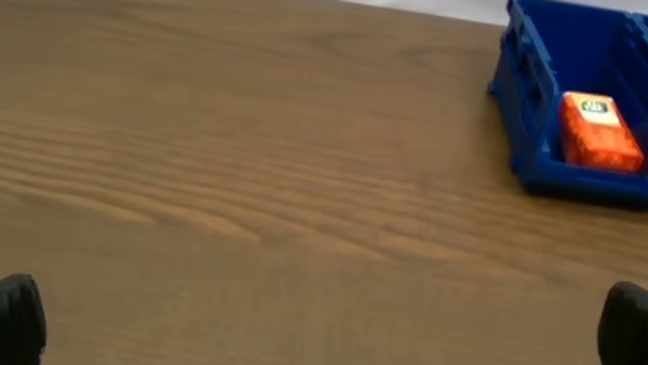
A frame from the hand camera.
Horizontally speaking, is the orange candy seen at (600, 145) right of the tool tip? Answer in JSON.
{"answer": true}

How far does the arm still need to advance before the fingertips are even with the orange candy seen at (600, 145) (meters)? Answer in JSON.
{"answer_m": 0.257}

